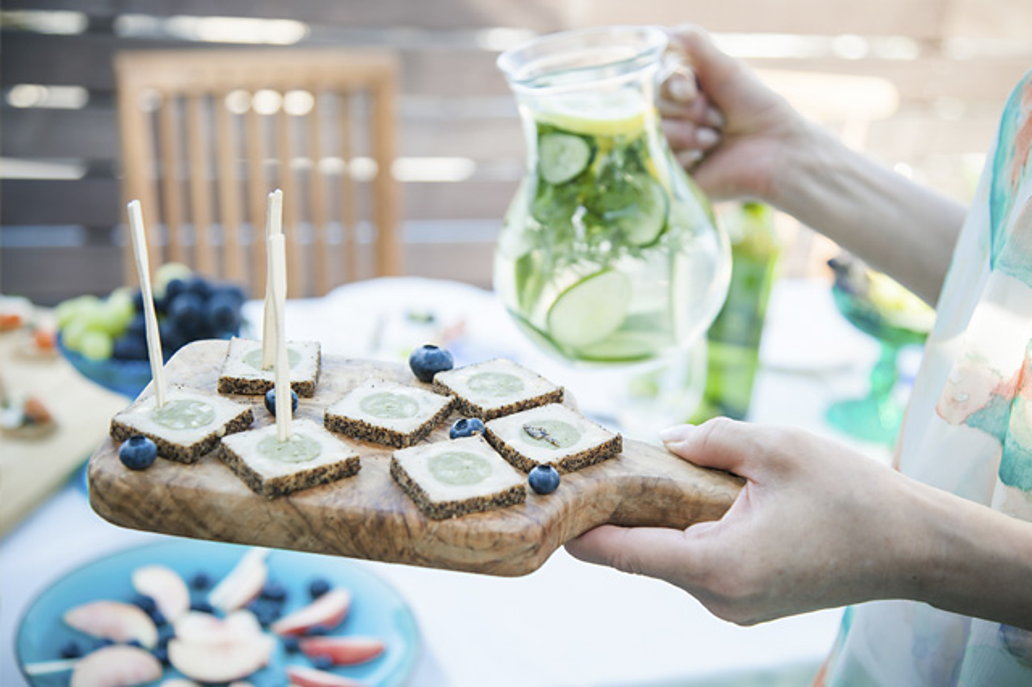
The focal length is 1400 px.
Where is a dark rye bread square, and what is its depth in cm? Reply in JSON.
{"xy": [183, 437], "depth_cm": 58.9}
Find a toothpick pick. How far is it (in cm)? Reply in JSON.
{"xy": [147, 300], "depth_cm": 57.2}
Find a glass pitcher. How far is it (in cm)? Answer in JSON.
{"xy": [603, 205], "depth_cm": 68.4}
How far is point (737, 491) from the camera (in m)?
0.601
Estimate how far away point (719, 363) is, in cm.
90.1
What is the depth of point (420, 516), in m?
0.569
